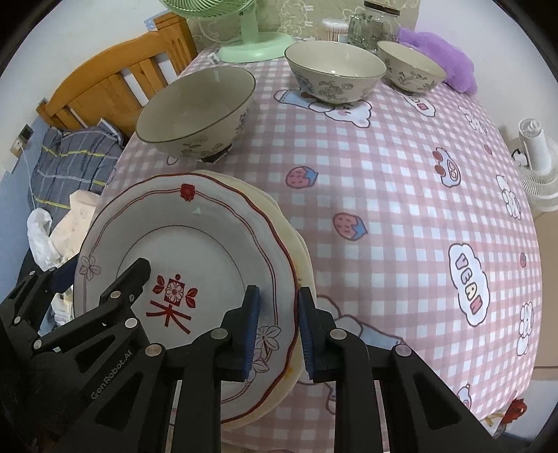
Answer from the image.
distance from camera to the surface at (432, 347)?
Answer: 5.6 inches
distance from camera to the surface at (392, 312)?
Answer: 6.2 inches
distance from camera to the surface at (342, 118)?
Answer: 9.1 inches
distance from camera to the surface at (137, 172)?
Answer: 9.0 inches
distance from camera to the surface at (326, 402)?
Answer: 5.4 inches
